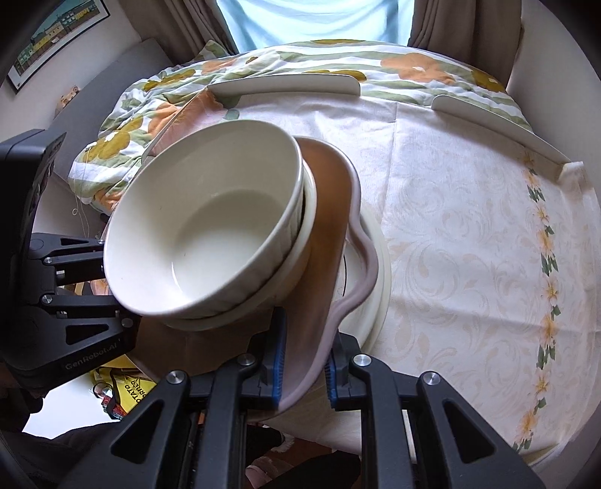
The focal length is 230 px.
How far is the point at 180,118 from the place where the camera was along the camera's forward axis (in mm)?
267

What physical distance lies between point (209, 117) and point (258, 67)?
0.718 meters

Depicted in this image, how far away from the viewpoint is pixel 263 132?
0.345 feet

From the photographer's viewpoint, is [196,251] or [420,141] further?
[420,141]

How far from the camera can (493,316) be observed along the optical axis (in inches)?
5.67

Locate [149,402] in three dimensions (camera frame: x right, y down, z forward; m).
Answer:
(-0.046, 0.044, 0.047)

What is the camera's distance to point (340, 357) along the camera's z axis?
0.249 ft

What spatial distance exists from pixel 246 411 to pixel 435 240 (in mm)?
193

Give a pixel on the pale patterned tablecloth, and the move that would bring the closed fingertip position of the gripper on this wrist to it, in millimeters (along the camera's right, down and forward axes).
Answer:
(451, 225), offset (140, -64, 53)

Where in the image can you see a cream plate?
(379,286)

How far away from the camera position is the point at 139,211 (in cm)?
10.1

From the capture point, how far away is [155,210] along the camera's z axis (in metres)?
0.111

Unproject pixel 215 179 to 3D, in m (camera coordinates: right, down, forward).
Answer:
(-0.052, -0.046, 0.127)

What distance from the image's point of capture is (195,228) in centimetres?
12.7

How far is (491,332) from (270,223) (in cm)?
20.0

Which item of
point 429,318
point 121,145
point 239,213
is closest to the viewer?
point 239,213

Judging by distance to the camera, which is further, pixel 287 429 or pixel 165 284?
pixel 287 429

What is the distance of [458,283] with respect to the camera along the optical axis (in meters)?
0.163

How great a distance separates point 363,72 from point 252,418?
91.9 centimetres
